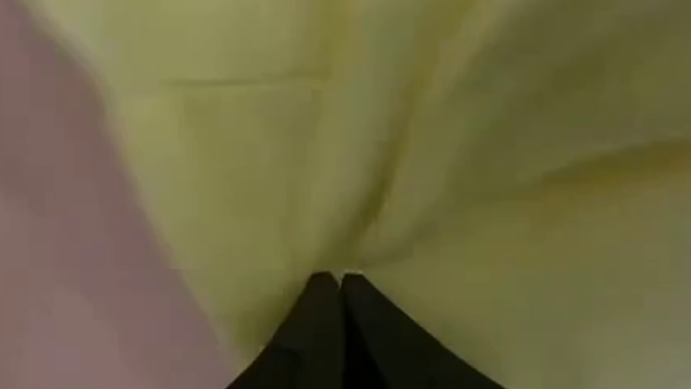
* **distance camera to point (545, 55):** 0.097 m
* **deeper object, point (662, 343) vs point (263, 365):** point (662, 343)
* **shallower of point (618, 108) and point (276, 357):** point (276, 357)
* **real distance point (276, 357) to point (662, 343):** 0.086 m
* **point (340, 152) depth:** 0.109 m
